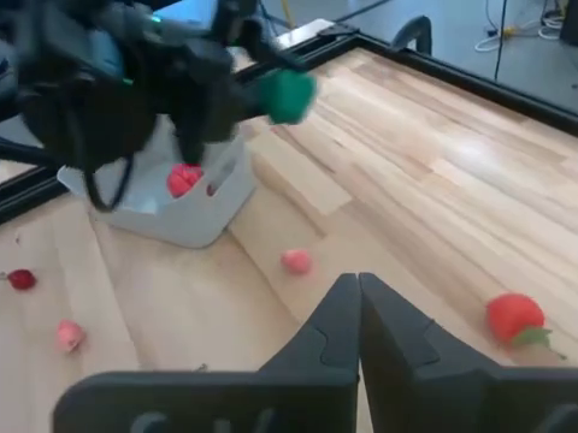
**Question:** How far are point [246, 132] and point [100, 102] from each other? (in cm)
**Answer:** 37.5

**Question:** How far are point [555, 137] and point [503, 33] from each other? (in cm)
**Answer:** 234.8

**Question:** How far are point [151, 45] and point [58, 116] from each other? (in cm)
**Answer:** 8.8

